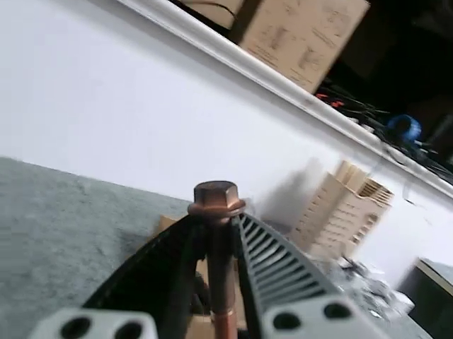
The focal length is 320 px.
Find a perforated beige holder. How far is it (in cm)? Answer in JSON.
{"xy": [350, 203], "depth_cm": 55.6}
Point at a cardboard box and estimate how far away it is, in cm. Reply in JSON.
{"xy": [298, 37], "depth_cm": 53.3}
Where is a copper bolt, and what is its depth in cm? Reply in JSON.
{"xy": [217, 203], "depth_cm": 12.1}
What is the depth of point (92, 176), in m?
0.47
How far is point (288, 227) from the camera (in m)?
0.69
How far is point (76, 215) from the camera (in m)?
0.40
